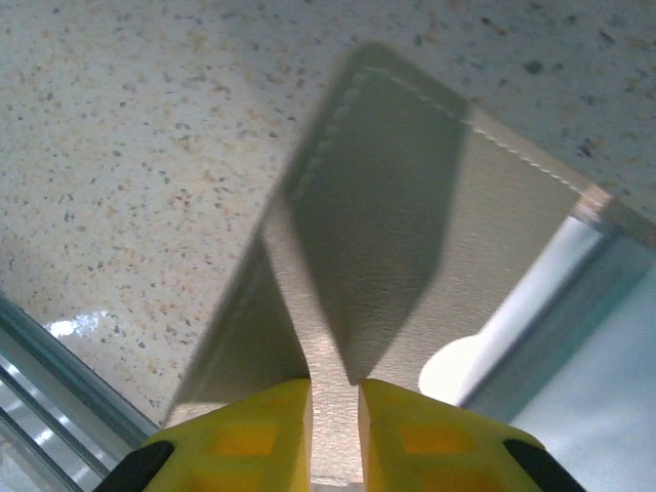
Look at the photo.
depth check: the surface at (x=52, y=416) vs the surface at (x=546, y=180), which is farther Answer: The surface at (x=52, y=416).
Compute the depth difference, the surface at (x=116, y=271) minus the surface at (x=246, y=234). Answer: Approx. 3.4cm.
Camera distance of the surface at (x=507, y=457)? Answer: Approx. 5.8cm.
Need depth of the surface at (x=639, y=116) from the camera. Answer: Approx. 9.3cm.
Distance of the surface at (x=506, y=175) from camera < 20cm? Answer: Yes.
Next, the distance between the surface at (x=52, y=416) and the surface at (x=639, y=116). Answer: Approx. 29.3cm.
